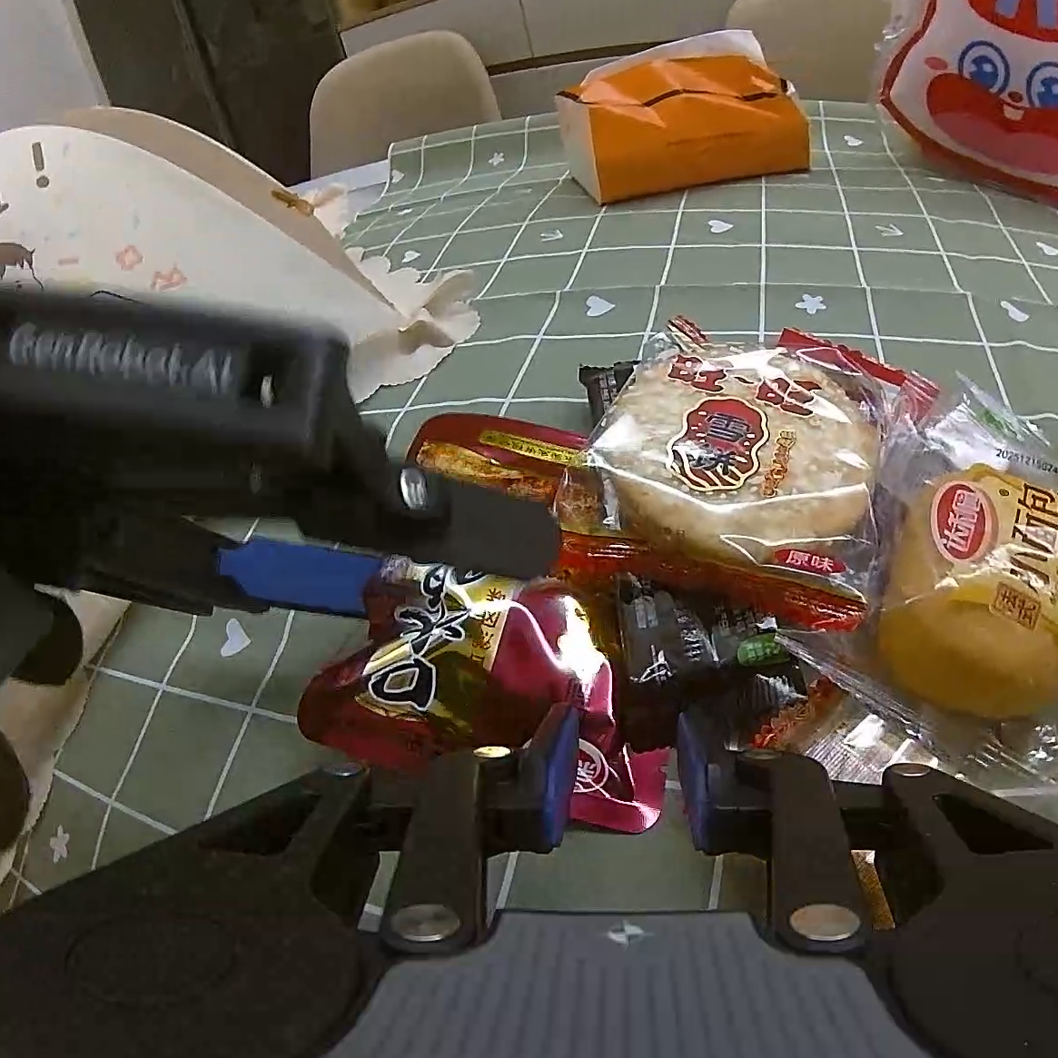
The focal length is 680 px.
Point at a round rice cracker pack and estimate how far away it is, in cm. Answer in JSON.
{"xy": [746, 459], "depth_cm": 17.3}
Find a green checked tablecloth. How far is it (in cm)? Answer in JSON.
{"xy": [800, 251], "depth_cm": 32.1}
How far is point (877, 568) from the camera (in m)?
0.16
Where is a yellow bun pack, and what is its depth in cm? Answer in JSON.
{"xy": [982, 587], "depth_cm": 14.2}
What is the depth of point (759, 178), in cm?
39.5
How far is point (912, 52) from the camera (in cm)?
33.4
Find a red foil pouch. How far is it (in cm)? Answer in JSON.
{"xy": [455, 668], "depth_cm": 16.5}
